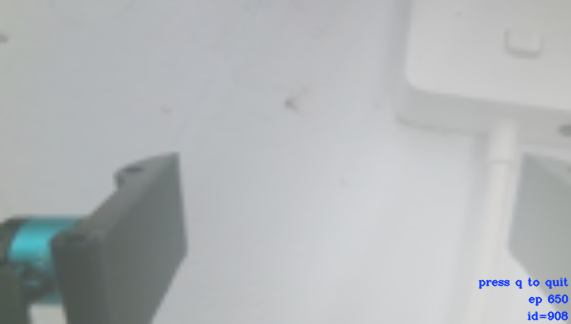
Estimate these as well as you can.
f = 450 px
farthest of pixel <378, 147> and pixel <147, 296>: Pixel <378, 147>.
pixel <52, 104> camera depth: 219 millimetres.
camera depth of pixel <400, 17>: 212 millimetres.
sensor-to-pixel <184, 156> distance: 201 millimetres.
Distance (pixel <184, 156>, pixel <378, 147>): 85 millimetres.
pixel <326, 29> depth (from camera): 215 millimetres.
